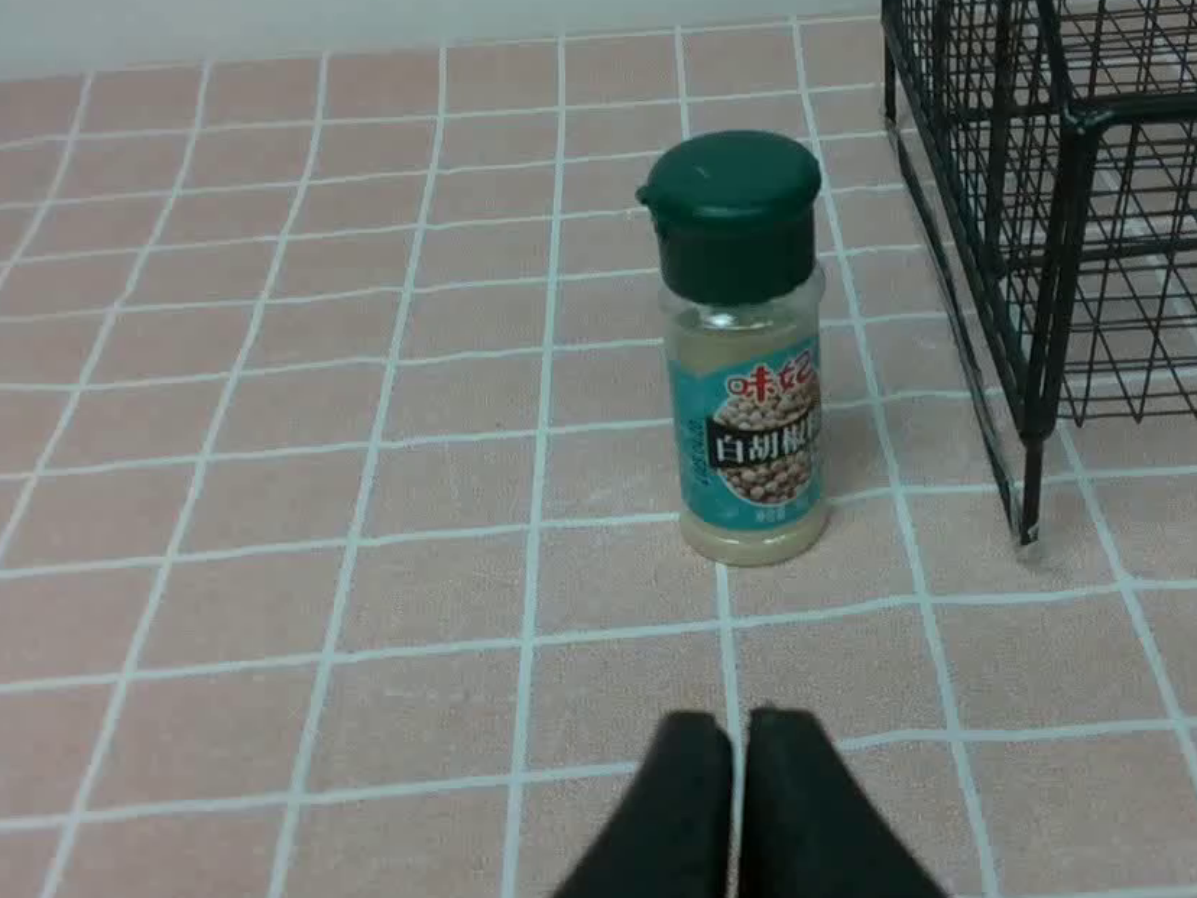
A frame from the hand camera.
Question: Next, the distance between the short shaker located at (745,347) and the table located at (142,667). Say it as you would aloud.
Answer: Sixteen centimetres

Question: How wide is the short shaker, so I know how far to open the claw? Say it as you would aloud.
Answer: Three centimetres

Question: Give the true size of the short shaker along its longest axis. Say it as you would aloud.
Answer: Eleven centimetres

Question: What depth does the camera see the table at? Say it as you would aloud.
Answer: Thirty-one centimetres

